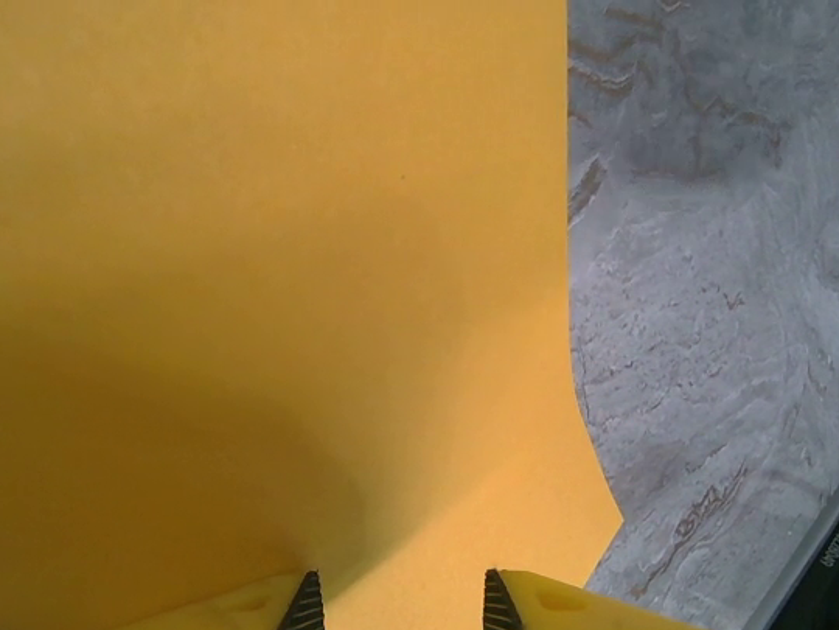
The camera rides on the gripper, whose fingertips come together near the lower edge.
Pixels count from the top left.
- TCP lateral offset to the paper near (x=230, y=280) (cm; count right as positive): -2.2
